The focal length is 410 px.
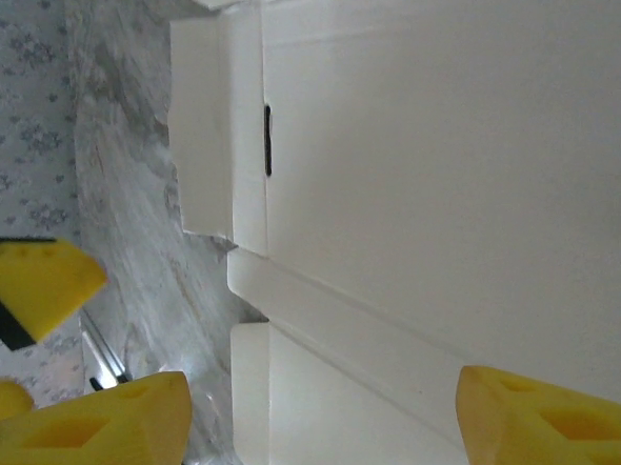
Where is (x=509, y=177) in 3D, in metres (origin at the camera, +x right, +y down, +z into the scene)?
(0.068, -0.019, 0.137)

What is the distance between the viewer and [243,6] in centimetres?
23.6

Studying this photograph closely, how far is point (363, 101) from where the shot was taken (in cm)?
18.0

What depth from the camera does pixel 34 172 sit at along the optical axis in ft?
1.94

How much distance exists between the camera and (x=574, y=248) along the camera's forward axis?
12.6 cm

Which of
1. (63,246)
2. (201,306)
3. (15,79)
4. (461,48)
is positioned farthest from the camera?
(15,79)

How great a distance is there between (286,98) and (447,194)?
107 millimetres

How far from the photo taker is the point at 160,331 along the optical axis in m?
0.42

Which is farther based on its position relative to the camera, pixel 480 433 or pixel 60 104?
pixel 60 104

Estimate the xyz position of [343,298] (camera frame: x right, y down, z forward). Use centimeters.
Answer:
(1.7, 3.3, 20.8)

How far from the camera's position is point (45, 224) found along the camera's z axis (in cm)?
62.3

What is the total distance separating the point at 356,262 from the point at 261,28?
139mm

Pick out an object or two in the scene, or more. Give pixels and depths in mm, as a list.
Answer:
- paper box (455, 169): 152 mm

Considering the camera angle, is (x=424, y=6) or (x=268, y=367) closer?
(x=424, y=6)

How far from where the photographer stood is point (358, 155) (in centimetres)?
18.7

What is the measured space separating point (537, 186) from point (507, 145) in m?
0.02

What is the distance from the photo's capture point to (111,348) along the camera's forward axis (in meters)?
0.58

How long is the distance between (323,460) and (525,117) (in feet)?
0.70
